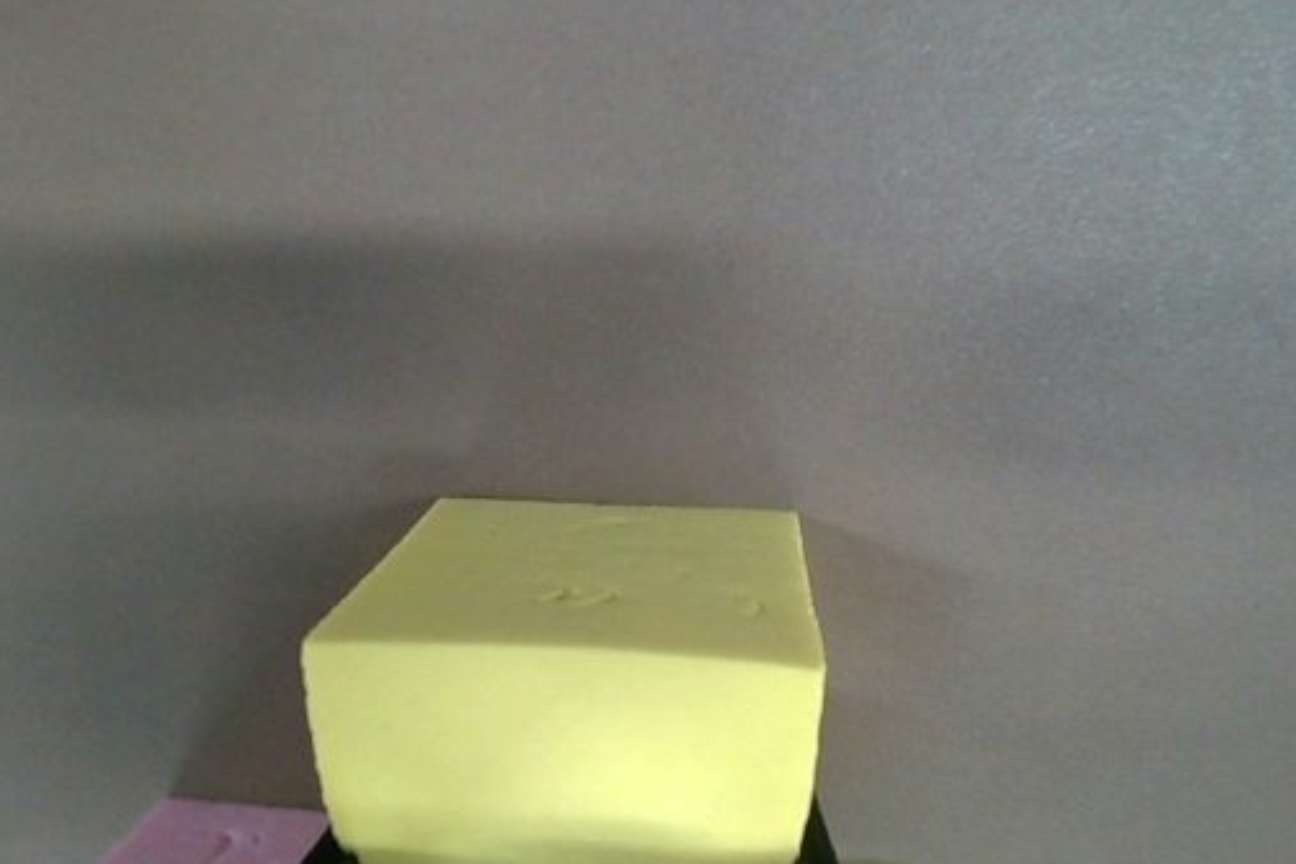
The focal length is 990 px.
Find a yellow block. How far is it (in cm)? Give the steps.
Position in the image: (568, 696)
Edge pixels: (320, 778), (811, 778)
Apparent size = 811 - 320 = 491 px
True size ≈ 6.0 cm
Distance = focal length × true size / apparent size = 990 × 6.0 / 491 = 12.1 cm
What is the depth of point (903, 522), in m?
0.169
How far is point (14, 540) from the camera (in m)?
0.189
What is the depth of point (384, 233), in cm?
16.7
